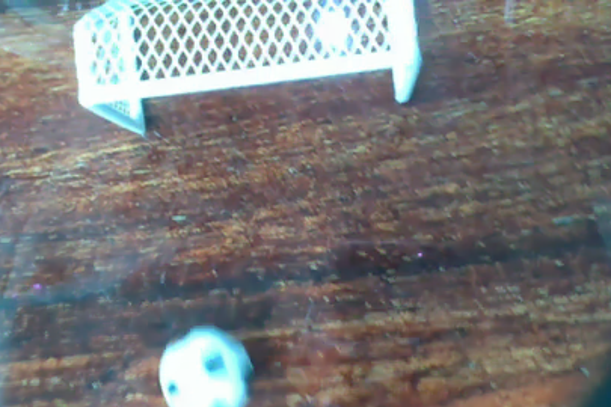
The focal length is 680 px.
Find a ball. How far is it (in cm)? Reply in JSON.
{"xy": [205, 361], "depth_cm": 27.1}
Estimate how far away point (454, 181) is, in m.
0.282
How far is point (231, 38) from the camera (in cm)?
28.3
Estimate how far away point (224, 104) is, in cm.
28.5
